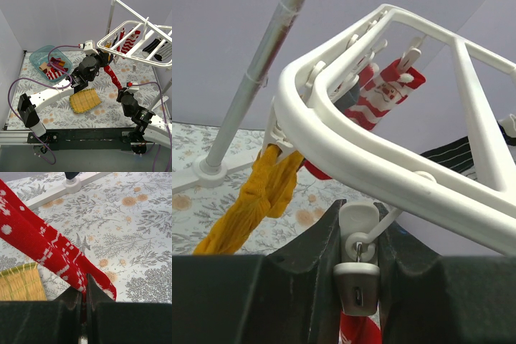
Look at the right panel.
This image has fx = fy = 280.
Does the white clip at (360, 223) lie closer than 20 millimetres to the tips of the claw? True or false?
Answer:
False
